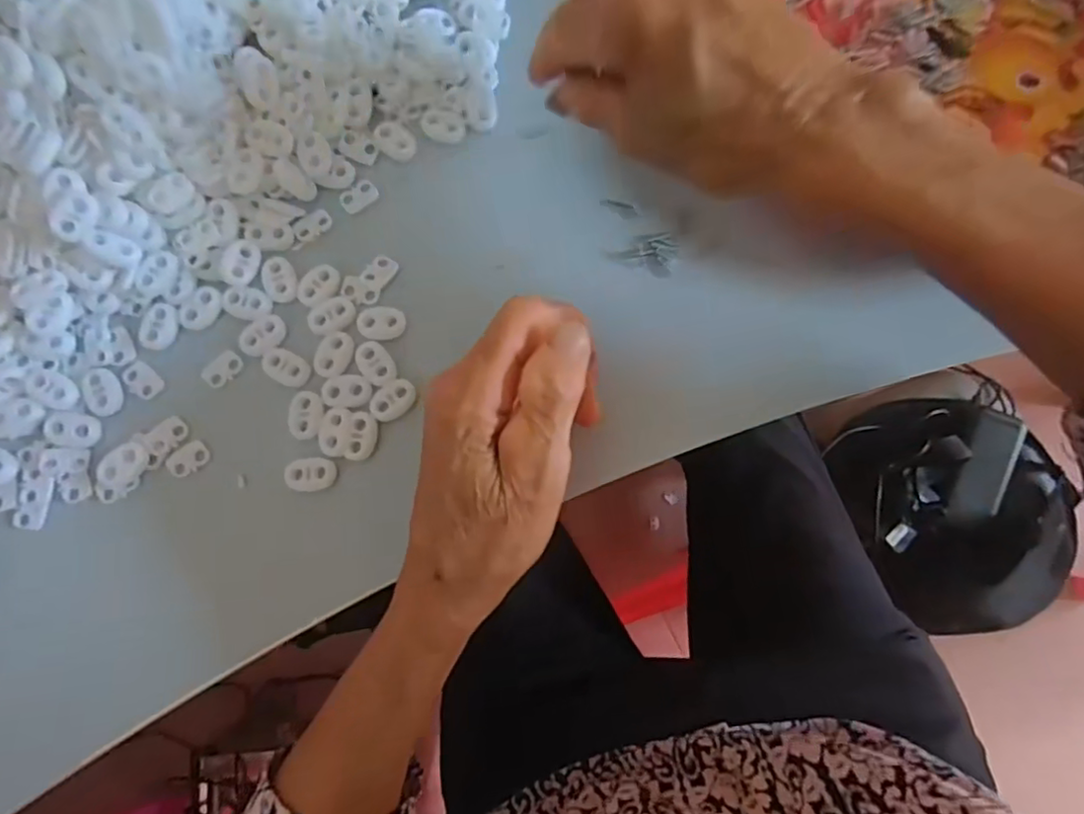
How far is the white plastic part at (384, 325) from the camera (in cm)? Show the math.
Edge pixels: (356, 323), (406, 323)
Actual size ≈ 2.3 cm
Apparent size = 406 - 356 = 50 px
Focal length ≈ 620 px
Depth = focal length · actual size / apparent size = 620 · 2.3 / 50 = 28.5 cm
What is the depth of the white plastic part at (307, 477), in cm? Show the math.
Edge pixels: (283, 474), (337, 474)
Actual size ≈ 2.4 cm
Apparent size = 337 - 283 = 54 px
Depth = focal length · actual size / apparent size = 620 · 2.4 / 54 = 27.6 cm
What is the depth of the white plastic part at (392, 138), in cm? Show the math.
Edge pixels: (374, 141), (416, 141)
Actual size ≈ 2.1 cm
Apparent size = 416 - 374 = 42 px
Depth = focal length · actual size / apparent size = 620 · 2.1 / 42 = 31.0 cm
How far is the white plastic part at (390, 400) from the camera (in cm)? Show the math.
Edge pixels: (374, 417), (412, 383)
Actual size ≈ 2.3 cm
Apparent size = √((412 - 374)² + (417 - 383)²) = 51 px
Depth = focal length · actual size / apparent size = 620 · 2.3 / 51 = 28.0 cm
